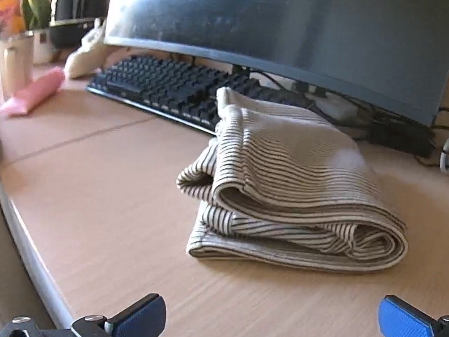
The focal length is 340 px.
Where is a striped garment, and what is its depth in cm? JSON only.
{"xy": [293, 185], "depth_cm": 23.8}
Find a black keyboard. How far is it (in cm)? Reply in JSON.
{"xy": [176, 89], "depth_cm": 49.1}
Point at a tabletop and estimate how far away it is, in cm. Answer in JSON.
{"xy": [100, 208], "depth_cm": 28.6}
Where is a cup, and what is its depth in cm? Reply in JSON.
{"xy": [14, 62], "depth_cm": 45.6}
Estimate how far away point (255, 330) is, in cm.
20.4
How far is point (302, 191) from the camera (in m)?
0.24
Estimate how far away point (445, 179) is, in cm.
43.4
